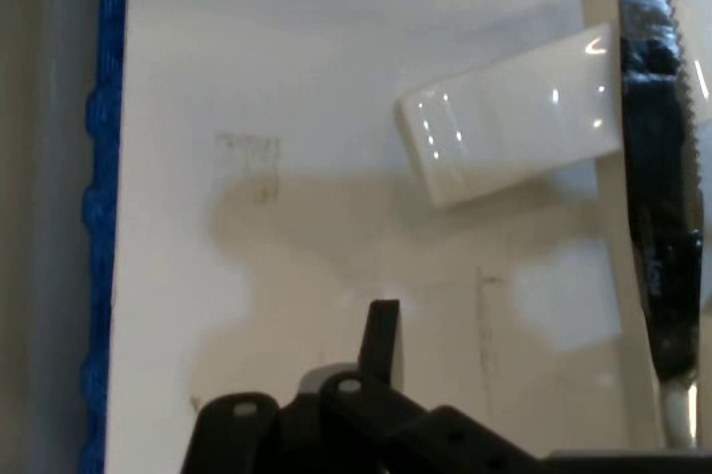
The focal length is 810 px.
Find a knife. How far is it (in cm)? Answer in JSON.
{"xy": [660, 143], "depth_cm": 19.3}
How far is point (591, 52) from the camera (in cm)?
19.6
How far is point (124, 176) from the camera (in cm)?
23.1
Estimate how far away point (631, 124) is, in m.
0.193
